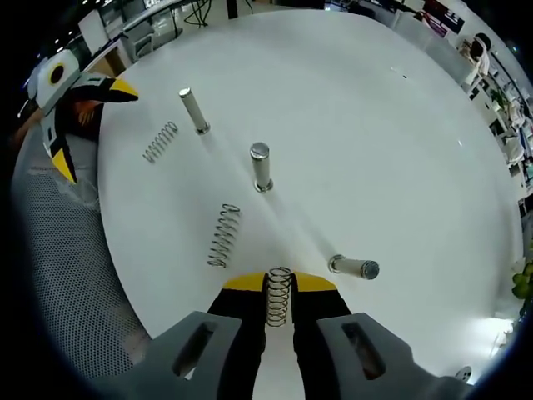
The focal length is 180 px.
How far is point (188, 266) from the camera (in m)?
0.13
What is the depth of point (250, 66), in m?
0.22
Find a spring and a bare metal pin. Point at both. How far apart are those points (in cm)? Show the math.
Spring: at (230, 214), depth ≈ 14.9 cm
Bare metal pin: at (202, 127), depth ≈ 17.0 cm
Difference across the image ≈ 9.9 cm
Depth difference = 17.0 - 14.9 = 2.1 cm
Total distance = sqrt(difference across the image^2 + depth difference^2) = sqrt(9.9^2 + 2.1^2) = 10.1 cm
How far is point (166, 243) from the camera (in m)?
0.14
